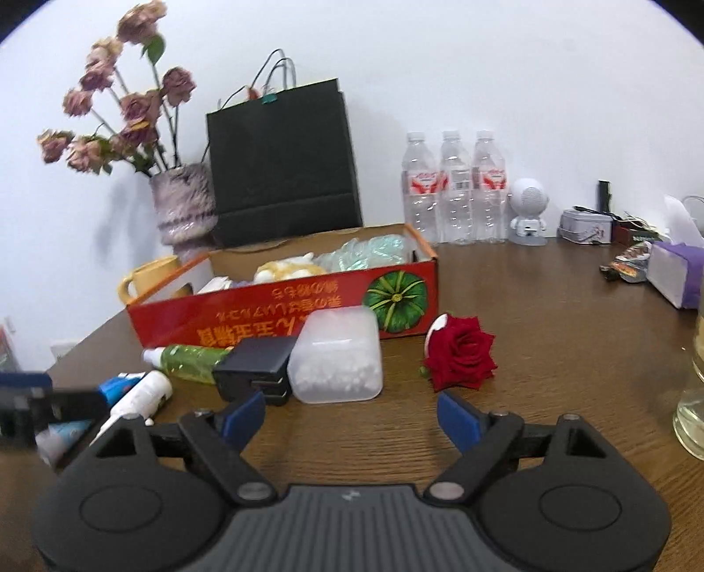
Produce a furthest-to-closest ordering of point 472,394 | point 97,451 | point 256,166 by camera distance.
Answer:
point 256,166
point 472,394
point 97,451

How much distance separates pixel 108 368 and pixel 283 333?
0.247 metres

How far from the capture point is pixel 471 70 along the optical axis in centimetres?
47.3

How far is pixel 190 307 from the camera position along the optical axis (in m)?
0.293

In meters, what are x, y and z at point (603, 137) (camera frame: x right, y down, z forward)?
(0.566, -0.403, 0.482)

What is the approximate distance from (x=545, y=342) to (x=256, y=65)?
0.689 meters

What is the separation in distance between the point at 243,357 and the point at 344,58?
0.589 m

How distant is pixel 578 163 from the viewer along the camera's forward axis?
1.727 ft

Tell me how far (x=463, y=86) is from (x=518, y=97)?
119 mm

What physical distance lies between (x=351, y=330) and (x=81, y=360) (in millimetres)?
417

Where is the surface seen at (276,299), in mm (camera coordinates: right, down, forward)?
(-66, -16, 288)

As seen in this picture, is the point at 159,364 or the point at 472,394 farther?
the point at 159,364

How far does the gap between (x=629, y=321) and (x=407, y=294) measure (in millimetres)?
253

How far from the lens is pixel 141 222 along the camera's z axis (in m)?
0.670

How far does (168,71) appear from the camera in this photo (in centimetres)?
37.3

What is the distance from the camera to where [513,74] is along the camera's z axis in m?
0.462

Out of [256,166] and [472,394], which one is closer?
[472,394]

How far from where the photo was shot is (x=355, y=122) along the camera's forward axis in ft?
1.803

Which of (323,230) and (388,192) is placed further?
(388,192)

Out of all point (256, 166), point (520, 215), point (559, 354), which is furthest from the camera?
point (520, 215)

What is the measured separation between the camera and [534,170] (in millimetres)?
551

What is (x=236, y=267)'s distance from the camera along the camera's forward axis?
506mm

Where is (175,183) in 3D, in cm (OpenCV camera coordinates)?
(-32.5, -25.1, 51.0)
